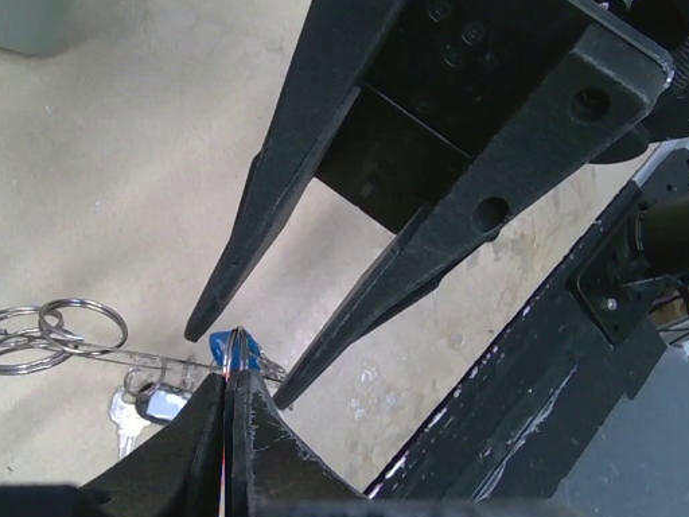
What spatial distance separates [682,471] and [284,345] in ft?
1.230

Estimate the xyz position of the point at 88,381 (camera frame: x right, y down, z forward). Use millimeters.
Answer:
(-136, 65, 289)

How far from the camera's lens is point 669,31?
0.715ft

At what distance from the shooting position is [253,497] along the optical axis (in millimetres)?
70

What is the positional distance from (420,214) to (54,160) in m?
0.228

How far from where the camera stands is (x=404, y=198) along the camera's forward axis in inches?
7.67

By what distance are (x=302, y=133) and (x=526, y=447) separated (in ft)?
1.163

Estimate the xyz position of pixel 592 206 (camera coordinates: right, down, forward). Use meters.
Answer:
(0.202, -0.042, 0.510)

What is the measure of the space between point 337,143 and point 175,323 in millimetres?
173

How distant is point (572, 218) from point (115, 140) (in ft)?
1.185

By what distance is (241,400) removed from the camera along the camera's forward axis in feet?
0.390

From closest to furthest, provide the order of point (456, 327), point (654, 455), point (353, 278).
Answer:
point (353, 278)
point (456, 327)
point (654, 455)

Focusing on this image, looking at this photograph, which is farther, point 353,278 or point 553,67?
point 353,278

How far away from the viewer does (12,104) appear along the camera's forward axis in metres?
0.288

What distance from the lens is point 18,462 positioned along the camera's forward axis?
0.874 ft

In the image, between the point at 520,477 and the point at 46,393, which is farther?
the point at 520,477

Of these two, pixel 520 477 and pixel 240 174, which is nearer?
pixel 240 174

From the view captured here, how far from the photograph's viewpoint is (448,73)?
156mm

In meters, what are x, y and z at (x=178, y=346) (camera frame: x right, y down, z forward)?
(-0.094, 0.050, 0.316)

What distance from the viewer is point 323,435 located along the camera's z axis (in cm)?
35.6

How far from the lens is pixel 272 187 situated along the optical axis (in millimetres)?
153

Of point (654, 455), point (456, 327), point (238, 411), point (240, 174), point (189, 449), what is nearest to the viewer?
point (189, 449)

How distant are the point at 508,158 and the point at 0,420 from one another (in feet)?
0.866
